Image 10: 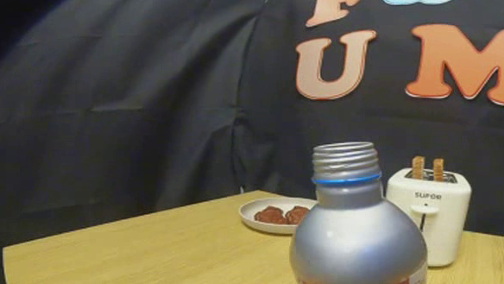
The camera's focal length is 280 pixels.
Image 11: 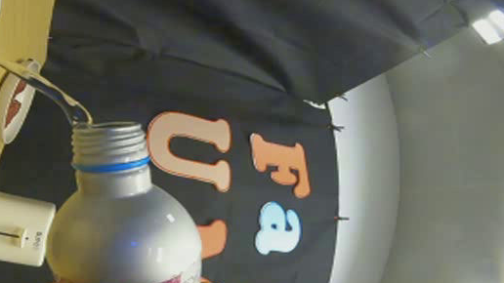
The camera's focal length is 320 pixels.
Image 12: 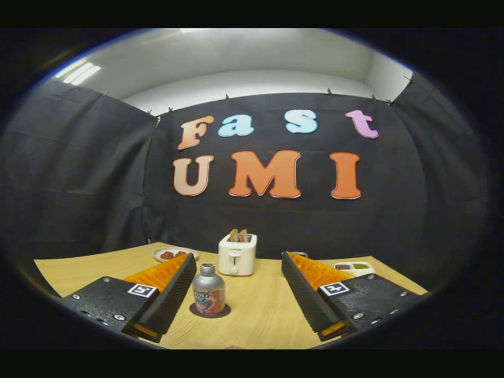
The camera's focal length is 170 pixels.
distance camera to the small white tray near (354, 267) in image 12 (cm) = 52.8
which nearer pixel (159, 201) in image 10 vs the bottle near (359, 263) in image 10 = bottle near (359, 263) in image 10
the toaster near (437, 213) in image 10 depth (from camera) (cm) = 30.5
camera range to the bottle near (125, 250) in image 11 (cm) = 9.2
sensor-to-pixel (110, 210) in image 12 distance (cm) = 68.7
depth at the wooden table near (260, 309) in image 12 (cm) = 32.4
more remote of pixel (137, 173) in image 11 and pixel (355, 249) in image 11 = pixel (355, 249) in image 11
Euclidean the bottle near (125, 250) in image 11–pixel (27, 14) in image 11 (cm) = 54.9
